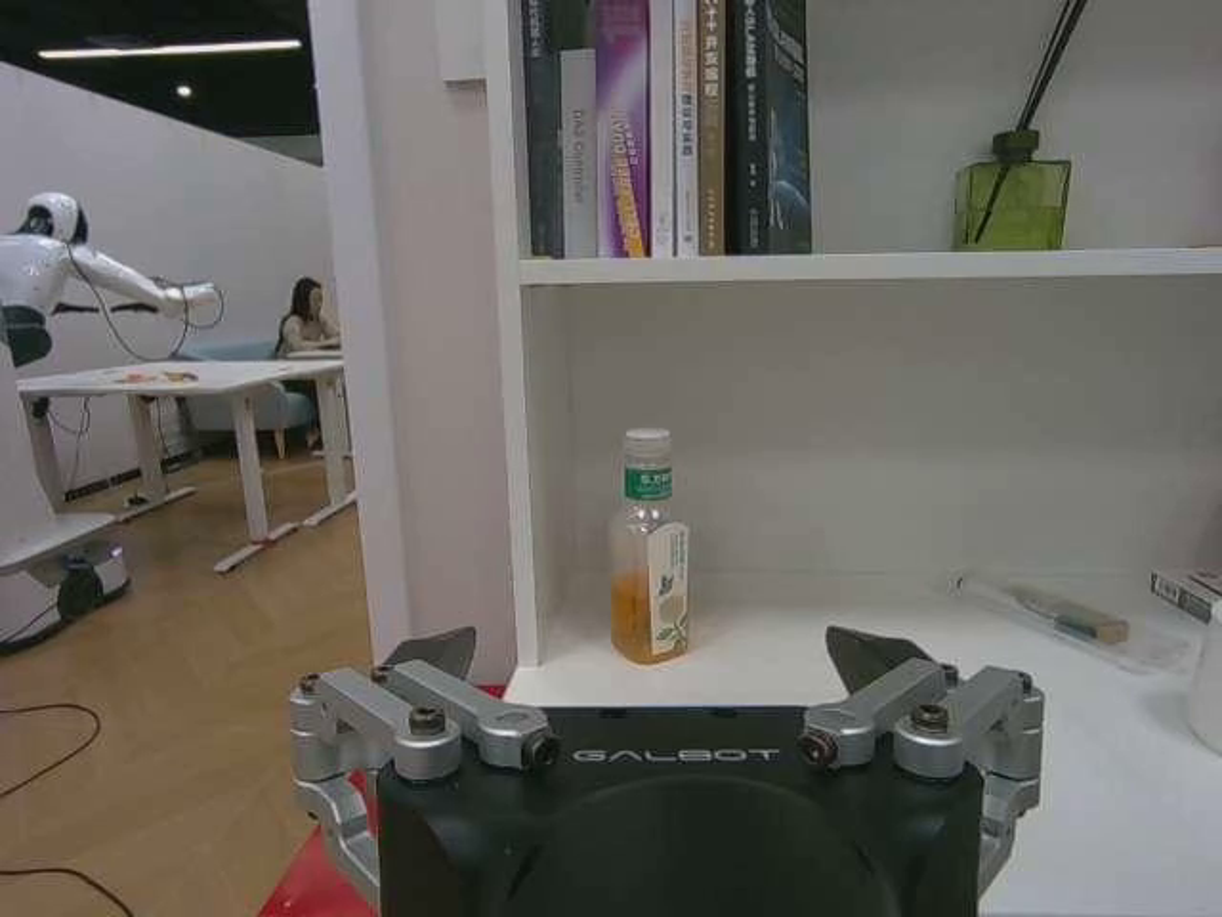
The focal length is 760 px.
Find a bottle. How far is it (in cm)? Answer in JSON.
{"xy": [646, 539], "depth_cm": 63.4}
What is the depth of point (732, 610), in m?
0.770
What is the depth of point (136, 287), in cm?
246.4
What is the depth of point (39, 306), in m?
2.425
